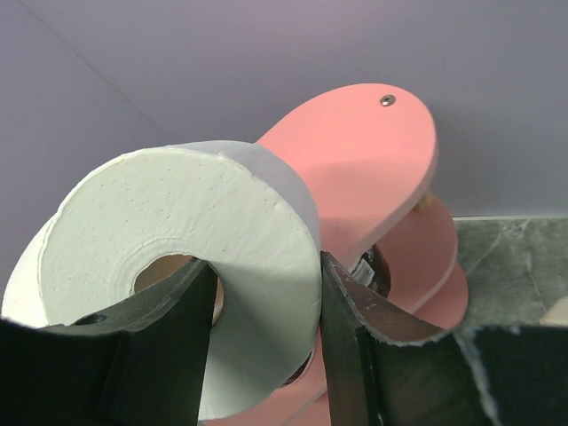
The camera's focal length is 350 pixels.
Of pixel x=297, y=68 and pixel x=216, y=277, which has the smaller depth? pixel x=216, y=277
Compute the depth of pixel x=517, y=95 in camera coordinates. No need to be exact. about 38 cm
Is the distance from the camera to pixel x=441, y=97 greater than the distance to pixel x=392, y=185? yes
Can you tell how far pixel x=356, y=73 is from the camera? No need to be exact. about 40 cm
what depth is pixel x=70, y=268 at
No need to be exact. about 12 cm
How distant is pixel x=70, y=268 from pixel x=392, y=185? No need to be exact. about 21 cm
